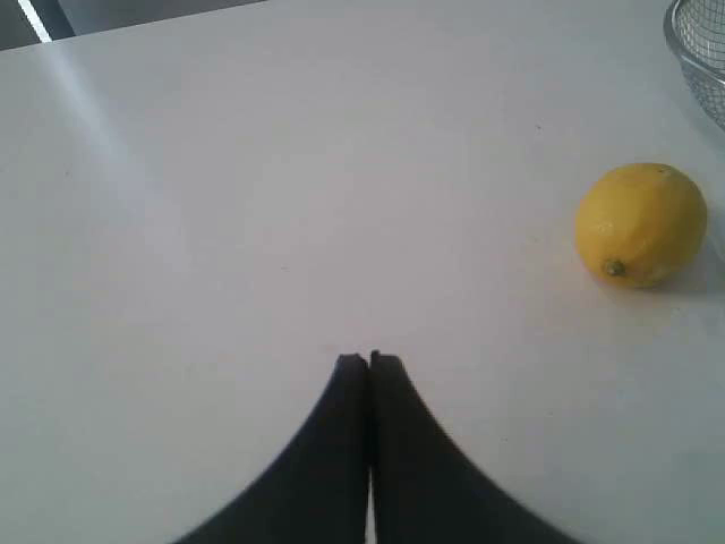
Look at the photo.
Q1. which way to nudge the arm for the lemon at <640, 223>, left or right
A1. right

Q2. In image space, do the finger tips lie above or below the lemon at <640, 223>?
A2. below

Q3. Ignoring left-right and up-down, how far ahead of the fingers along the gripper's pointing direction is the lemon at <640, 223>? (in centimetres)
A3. 13.3 centimetres

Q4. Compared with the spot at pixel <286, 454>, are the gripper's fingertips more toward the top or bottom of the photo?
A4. top

